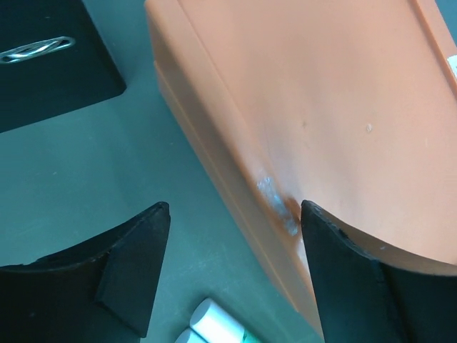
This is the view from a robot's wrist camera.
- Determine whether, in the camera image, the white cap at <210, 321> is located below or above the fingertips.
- In the camera image, the white cap at <210, 321> is below the fingertips.
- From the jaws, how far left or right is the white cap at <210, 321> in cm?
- With respect to the gripper tips, the lateral displacement of the white cap at <210, 321> is 2.1 centimeters to the left.
